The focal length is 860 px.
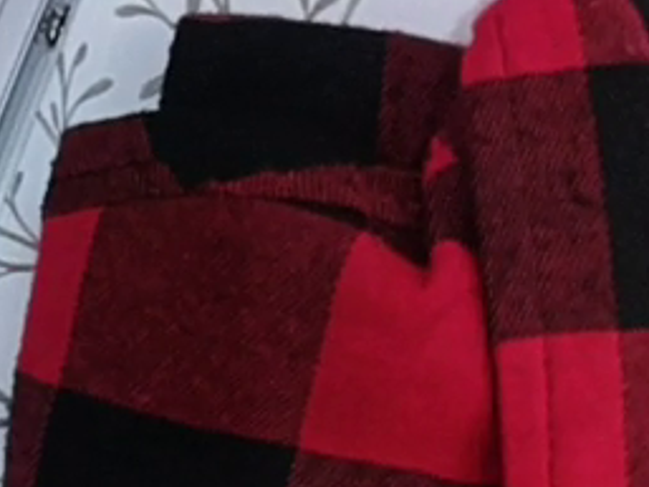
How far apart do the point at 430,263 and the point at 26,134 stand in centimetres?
9.0

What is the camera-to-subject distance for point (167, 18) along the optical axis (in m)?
0.167

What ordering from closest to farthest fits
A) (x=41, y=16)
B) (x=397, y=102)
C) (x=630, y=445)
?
1. (x=630, y=445)
2. (x=397, y=102)
3. (x=41, y=16)

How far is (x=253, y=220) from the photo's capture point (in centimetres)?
12.6

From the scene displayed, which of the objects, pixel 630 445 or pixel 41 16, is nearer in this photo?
pixel 630 445

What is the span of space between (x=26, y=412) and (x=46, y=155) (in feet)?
0.185

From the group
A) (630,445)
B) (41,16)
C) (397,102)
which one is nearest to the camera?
(630,445)

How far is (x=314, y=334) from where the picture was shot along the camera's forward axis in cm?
12.4

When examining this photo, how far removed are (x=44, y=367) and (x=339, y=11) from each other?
0.294 ft

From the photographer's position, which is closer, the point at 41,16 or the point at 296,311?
the point at 296,311

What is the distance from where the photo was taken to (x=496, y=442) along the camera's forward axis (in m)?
0.122

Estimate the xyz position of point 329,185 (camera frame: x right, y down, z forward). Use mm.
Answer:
(1, -9, 129)

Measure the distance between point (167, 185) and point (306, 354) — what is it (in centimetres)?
3.4

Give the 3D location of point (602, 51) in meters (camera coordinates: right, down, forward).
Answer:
(0.043, -0.029, 0.126)

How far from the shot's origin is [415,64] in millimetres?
147

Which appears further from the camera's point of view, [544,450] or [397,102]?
[397,102]

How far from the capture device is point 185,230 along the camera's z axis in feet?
0.419

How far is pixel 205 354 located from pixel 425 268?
3.5cm

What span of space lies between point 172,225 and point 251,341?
0.021m

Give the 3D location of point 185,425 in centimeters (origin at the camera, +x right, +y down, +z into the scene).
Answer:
(-2.0, 2.7, 12.5)

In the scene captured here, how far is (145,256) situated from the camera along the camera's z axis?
0.129 metres

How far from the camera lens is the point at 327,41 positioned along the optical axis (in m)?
0.148

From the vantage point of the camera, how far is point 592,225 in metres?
0.121
